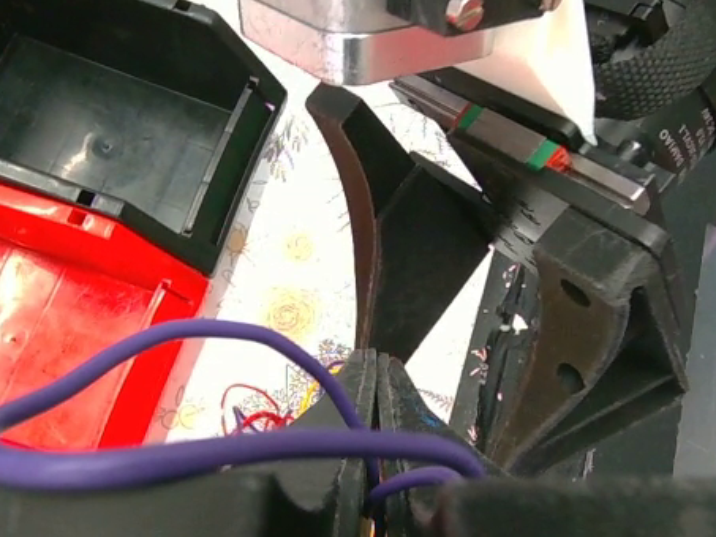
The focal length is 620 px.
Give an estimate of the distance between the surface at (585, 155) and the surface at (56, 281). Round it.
About 30 cm.
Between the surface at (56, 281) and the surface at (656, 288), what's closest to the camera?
The surface at (656, 288) is closest.
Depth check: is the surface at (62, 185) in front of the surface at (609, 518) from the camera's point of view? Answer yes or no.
no
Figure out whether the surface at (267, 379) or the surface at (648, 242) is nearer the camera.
I'd say the surface at (648, 242).
